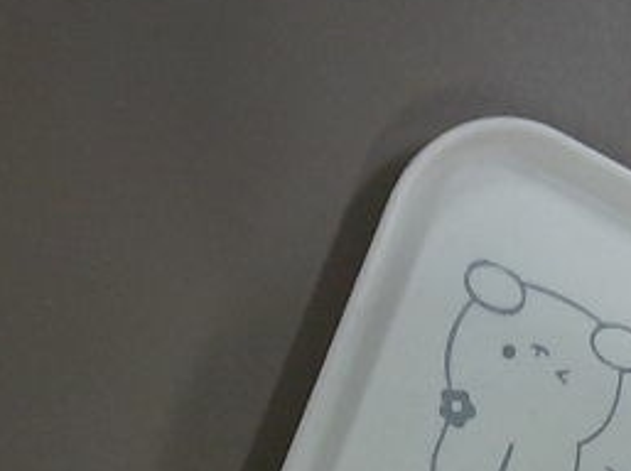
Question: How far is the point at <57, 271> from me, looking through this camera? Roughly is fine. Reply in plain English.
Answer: Close to 28 centimeters.

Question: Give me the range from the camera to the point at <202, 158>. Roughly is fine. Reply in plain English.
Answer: The camera is 29 centimeters from the point at <202, 158>.

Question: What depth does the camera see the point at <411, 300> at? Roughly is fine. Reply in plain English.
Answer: Depth: 30 centimeters.

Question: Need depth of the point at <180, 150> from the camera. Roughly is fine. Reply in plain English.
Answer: 29 centimeters from the camera.

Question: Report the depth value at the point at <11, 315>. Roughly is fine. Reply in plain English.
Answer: Approximately 27 centimeters.

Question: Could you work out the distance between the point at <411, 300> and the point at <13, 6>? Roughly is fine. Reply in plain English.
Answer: It's about 12 centimeters.

